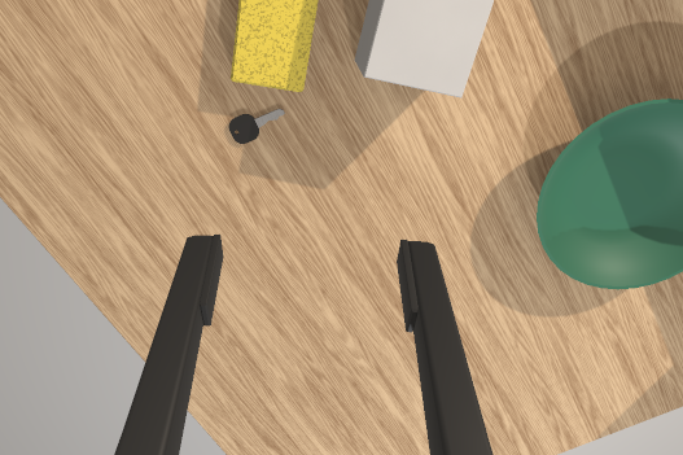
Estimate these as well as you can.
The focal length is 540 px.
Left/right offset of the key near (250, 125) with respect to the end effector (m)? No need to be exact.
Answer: left: 0.05 metres
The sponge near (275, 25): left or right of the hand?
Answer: left
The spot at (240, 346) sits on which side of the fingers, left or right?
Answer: left
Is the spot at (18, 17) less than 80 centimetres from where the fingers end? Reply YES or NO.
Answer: YES
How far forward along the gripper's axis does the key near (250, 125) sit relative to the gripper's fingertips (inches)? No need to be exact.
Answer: 11 inches
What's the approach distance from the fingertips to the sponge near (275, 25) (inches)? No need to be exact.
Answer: 11 inches
